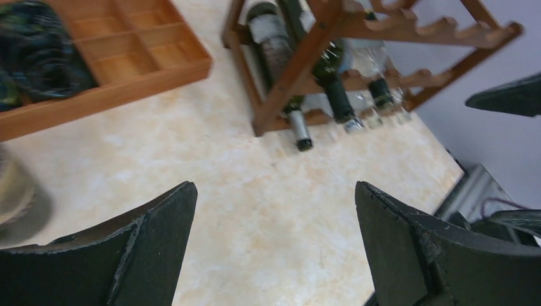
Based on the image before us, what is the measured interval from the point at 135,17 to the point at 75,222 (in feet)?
1.19

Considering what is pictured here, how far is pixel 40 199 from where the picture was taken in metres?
0.33

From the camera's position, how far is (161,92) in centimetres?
44.8

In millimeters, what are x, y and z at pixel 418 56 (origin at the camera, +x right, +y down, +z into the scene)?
(379, -255, 721)

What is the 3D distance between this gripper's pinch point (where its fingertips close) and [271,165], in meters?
0.33

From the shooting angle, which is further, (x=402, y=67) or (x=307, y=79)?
(x=402, y=67)

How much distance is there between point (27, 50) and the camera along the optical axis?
13.17 inches

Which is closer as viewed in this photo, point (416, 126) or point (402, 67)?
point (416, 126)

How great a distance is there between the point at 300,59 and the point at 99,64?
317 mm

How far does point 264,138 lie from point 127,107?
8.79 inches

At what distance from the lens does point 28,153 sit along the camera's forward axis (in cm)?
34.2

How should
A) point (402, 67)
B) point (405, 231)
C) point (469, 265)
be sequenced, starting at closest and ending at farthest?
point (469, 265)
point (405, 231)
point (402, 67)

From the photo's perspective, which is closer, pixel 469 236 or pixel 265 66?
pixel 469 236

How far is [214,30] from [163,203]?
53.1cm

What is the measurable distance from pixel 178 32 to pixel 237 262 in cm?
39.6

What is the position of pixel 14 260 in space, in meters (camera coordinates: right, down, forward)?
(-0.045, 0.018, 0.047)

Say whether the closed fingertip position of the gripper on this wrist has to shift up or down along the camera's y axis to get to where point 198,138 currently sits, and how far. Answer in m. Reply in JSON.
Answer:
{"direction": "up", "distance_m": 0.043}

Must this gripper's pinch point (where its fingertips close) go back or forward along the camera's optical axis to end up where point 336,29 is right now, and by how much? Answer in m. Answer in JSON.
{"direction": "forward", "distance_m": 0.145}

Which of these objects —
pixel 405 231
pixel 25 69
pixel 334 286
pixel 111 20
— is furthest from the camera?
pixel 111 20

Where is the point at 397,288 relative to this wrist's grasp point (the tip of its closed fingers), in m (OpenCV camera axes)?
(0.044, 0.029, -0.051)

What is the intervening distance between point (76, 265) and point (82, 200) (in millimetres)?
345

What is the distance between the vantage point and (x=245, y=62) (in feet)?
1.64

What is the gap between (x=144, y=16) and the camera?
19.60 inches

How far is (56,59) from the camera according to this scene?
0.34 meters

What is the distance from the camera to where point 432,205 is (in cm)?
58.7

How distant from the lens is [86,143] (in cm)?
37.3

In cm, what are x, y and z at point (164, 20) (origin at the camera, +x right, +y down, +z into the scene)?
(-20.4, -24.7, 50.7)
